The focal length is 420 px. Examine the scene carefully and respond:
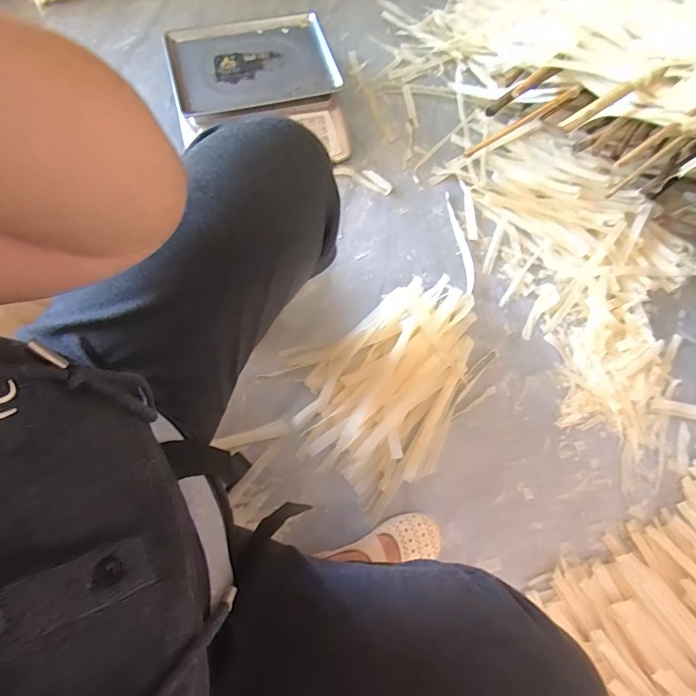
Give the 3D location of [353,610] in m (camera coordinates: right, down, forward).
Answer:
(0.002, 0.185, 0.317)

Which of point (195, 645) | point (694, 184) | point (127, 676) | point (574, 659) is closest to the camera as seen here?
point (127, 676)

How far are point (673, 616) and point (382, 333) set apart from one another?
602 millimetres

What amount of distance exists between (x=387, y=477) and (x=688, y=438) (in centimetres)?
56.9

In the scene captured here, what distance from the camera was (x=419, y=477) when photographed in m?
0.72

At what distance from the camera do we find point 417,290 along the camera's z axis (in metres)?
0.81

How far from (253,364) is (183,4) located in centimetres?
102.2

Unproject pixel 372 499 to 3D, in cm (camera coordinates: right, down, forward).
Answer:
(3.7, 24.5, 71.7)

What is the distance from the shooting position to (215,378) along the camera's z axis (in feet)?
1.38

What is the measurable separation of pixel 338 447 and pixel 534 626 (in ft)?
1.32

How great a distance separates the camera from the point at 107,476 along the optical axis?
0.21 meters

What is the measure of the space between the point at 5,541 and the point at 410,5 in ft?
4.46

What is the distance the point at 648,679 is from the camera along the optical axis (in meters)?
0.65

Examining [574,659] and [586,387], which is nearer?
[574,659]

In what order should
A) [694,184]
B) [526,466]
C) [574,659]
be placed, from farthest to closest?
[694,184] > [526,466] > [574,659]

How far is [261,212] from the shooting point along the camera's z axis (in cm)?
33.9

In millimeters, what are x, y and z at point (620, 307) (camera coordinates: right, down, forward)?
(538, -85, 874)

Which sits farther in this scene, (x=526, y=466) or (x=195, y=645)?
(x=526, y=466)

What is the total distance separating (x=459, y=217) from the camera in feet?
2.98

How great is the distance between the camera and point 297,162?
337 millimetres

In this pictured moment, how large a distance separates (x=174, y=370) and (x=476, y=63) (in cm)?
104.6

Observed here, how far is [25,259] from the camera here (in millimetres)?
184
